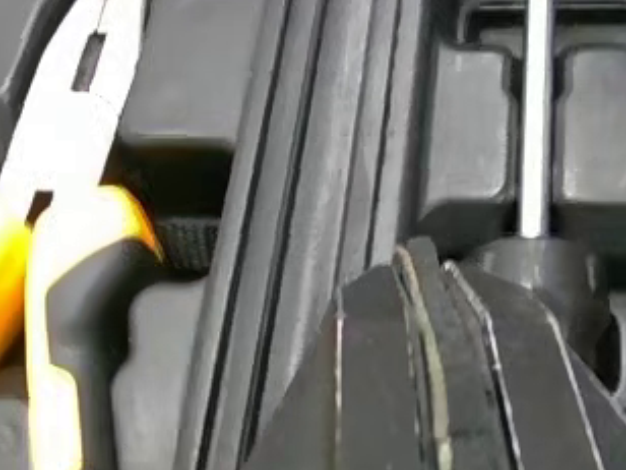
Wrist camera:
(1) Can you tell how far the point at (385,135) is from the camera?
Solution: Approximately 11.6 centimetres.
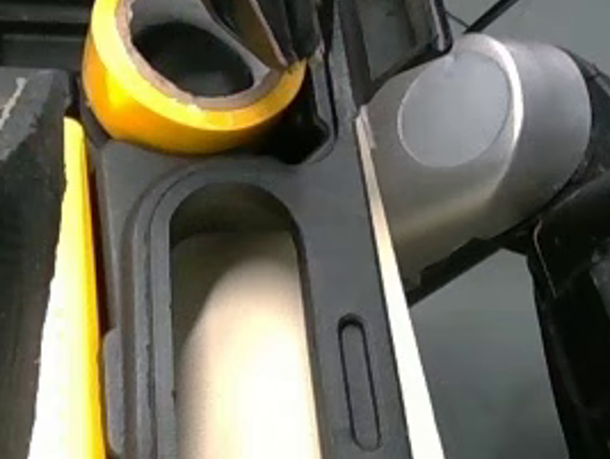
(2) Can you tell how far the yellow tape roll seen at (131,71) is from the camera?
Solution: Approximately 17.3 centimetres.
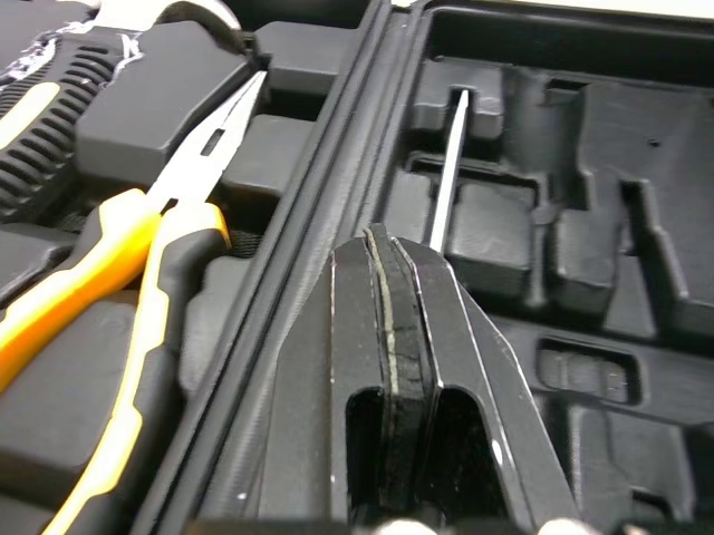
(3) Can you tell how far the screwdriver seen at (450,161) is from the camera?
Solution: Approximately 13.3 centimetres.
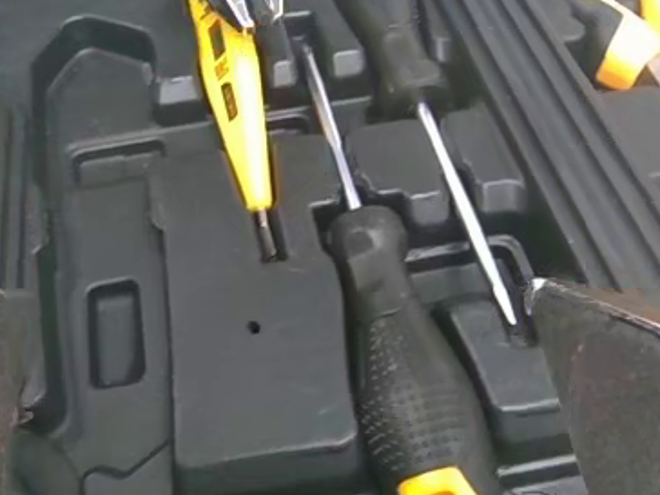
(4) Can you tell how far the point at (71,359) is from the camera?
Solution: Approximately 16.7 centimetres.
